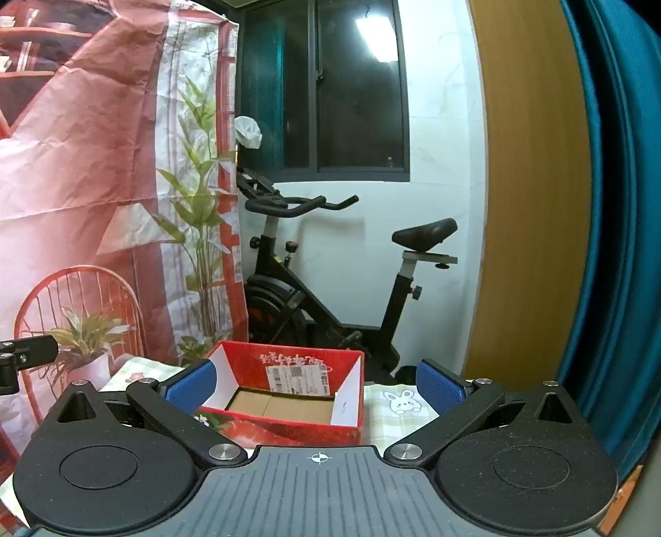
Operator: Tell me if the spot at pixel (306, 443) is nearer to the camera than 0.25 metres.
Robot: nope
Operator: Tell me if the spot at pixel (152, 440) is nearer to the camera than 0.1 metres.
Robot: yep
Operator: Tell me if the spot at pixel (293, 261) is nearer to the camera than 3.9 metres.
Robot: yep
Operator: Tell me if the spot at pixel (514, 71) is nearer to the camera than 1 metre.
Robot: yep
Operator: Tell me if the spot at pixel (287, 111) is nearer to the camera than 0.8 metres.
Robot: nope
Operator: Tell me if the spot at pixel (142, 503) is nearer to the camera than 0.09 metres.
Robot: yep
